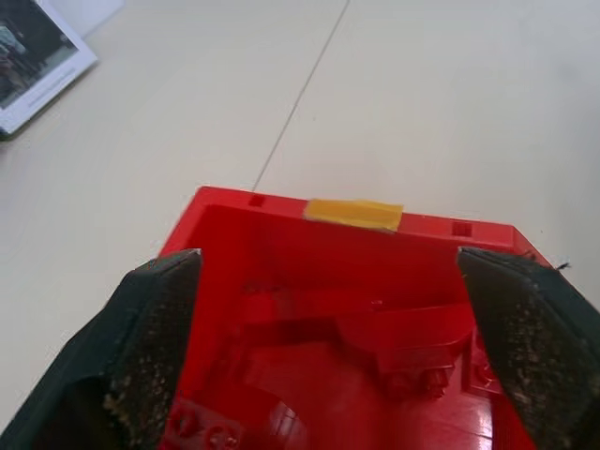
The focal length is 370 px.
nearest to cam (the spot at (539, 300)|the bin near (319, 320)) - The spot at (539, 300)
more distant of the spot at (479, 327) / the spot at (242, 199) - The spot at (242, 199)
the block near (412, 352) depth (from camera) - 16.5 centimeters
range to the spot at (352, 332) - 17.6 centimeters
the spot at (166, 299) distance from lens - 7.4 centimeters
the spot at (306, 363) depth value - 18.6 centimeters
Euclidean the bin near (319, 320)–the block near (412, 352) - 4.6 centimeters
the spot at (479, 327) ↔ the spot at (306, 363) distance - 11.3 centimeters
